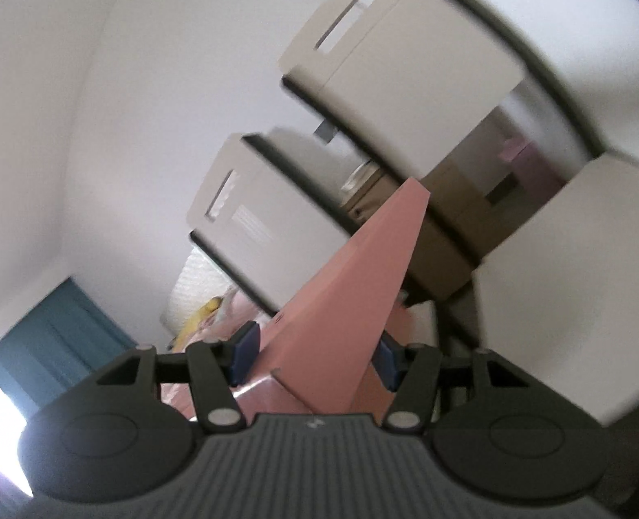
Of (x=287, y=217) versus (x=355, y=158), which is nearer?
(x=287, y=217)

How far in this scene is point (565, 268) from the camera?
0.294 m

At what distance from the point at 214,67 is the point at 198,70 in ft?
0.361

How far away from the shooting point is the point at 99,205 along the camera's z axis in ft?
6.520

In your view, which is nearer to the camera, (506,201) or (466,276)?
(466,276)

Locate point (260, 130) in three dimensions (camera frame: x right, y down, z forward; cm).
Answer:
(-28.9, -63.7, 139.7)

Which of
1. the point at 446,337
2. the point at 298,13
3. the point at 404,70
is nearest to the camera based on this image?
the point at 404,70

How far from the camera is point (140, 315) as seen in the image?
2.528 m

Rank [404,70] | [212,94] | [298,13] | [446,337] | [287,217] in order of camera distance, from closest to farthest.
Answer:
[404,70] → [446,337] → [287,217] → [298,13] → [212,94]

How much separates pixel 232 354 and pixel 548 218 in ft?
1.634

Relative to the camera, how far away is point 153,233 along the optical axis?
6.358ft

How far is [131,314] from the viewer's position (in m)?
2.571

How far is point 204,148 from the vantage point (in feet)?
4.975

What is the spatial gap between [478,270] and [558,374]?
0.943ft

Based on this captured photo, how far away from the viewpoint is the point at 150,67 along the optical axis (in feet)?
4.355

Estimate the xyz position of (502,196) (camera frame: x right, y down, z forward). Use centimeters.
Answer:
(87.3, -29.8, 124.4)

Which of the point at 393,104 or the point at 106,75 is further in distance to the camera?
the point at 106,75

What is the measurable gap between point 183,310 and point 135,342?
1.368 m

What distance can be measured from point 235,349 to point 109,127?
7.496 feet

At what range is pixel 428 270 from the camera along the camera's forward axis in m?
1.077

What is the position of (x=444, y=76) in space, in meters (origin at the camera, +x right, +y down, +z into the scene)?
(0.198, -0.286, 0.386)

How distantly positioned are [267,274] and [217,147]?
1.101 m

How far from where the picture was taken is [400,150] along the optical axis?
46.8 centimetres
